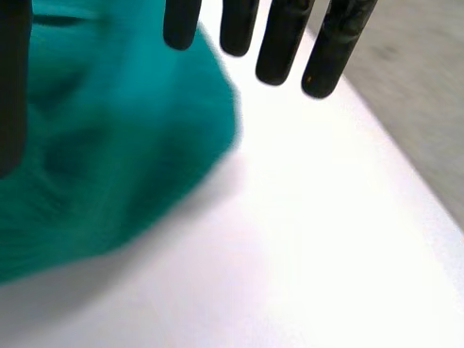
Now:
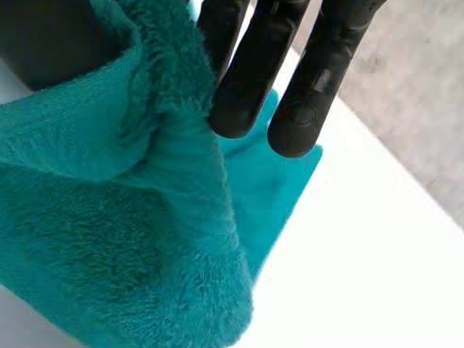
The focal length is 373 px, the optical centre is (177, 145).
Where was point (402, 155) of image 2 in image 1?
[405, 143]
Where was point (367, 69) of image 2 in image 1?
[380, 57]
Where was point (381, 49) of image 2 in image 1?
[396, 38]
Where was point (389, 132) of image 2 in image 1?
[396, 120]
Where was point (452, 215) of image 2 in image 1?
[447, 203]
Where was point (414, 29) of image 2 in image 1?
[430, 21]
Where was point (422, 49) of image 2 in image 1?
[437, 41]
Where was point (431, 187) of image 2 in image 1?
[430, 175]
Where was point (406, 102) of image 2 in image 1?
[415, 92]
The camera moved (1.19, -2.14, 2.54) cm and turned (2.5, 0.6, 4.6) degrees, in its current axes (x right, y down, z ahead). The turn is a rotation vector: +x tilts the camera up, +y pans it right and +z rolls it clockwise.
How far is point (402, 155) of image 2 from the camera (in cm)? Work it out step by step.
Same point in image 1: (405, 143)
Lens distortion: small
With the camera's turn undone = (405, 143) rotated by (-2.5, -0.6, -4.6) degrees = (399, 141)
Disparity in y = 141 - 155 = -14 px
Pixels from centre = 141 - 145 = -4 px
Depth = (focal length * move down - pixels from centre * move ahead) / disparity = (373 * (-2.14) - (-4) * 2.54) / (-14) = (-798.22 - (-10.16)) / (-14) = -788.06 / (-14) = 56.3 cm
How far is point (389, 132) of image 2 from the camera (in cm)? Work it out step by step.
Same point in image 1: (396, 120)
Lens distortion: small
With the camera's turn undone = (396, 120) rotated by (-2.5, -0.6, -4.6) degrees = (388, 119)
Disparity in y = 119 - 132 = -13 px
Pixels from centre = 119 - 145 = -26 px
Depth = (focal length * move down - pixels from centre * move ahead) / disparity = (373 * (-2.14) - (-26) * 2.54) / (-13) = (-798.22 - (-66.04)) / (-13) = -732.18 / (-13) = 56.3 cm
